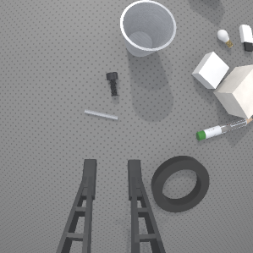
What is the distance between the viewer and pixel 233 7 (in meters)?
0.28

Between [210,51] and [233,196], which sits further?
[233,196]

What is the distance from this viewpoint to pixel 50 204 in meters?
0.34

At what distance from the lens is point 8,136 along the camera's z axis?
30.9cm

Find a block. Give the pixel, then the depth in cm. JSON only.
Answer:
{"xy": [211, 70], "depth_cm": 27.4}

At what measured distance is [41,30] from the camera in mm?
276

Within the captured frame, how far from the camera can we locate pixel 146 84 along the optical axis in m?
0.30

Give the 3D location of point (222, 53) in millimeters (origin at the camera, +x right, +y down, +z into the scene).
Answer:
(178, -134, 298)

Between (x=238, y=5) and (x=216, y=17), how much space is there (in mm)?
75

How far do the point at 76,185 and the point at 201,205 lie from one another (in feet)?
0.86

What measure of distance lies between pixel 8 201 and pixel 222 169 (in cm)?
46.9

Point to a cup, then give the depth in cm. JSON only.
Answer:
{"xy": [147, 27], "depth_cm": 26.1}

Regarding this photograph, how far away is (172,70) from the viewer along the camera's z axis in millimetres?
301

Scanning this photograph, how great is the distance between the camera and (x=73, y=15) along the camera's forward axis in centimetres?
27.4

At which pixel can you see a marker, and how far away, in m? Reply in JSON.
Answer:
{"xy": [222, 129], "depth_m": 0.308}

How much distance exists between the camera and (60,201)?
0.34 meters

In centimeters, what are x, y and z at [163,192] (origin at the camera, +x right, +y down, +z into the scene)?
(7.4, 12.8, 34.4)

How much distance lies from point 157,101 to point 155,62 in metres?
0.07

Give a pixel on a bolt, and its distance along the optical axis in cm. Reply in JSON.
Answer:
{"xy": [112, 82], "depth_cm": 28.8}

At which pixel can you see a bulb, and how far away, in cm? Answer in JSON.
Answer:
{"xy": [224, 37], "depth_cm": 27.5}
